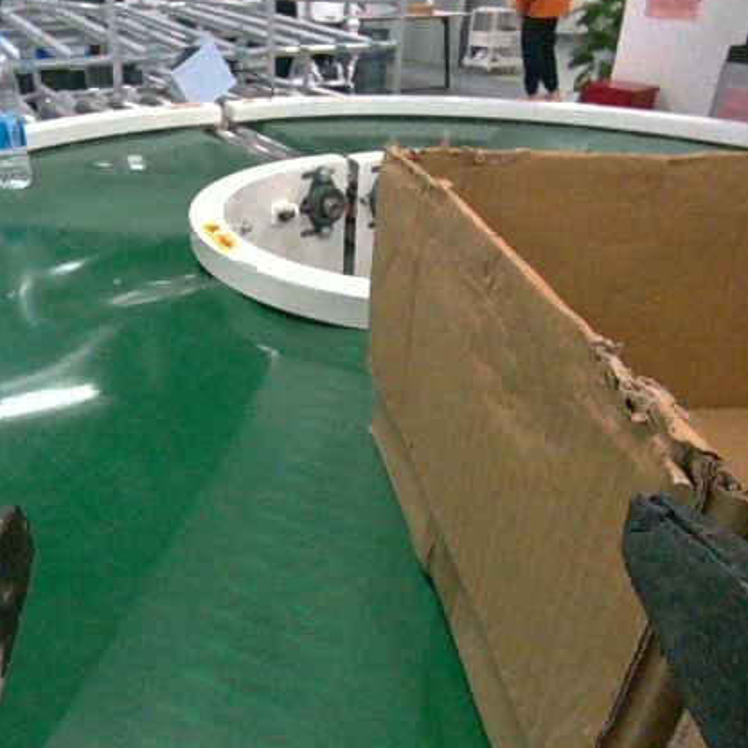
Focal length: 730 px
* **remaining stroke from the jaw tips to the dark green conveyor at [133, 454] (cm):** 32.6
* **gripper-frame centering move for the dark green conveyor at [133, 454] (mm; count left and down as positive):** [102, 239]
